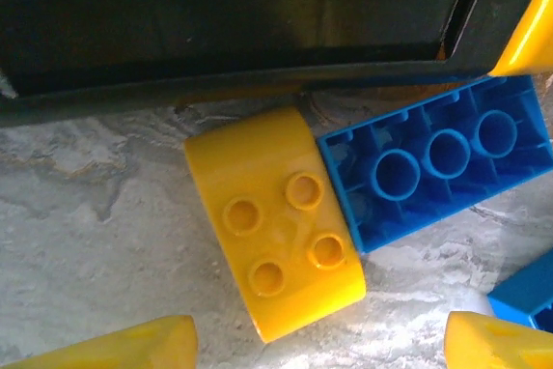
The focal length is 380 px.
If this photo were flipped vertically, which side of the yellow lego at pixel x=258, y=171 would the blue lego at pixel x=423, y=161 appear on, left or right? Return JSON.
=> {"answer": "right"}
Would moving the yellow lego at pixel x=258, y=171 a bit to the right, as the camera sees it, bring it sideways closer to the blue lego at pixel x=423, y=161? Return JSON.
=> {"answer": "yes"}
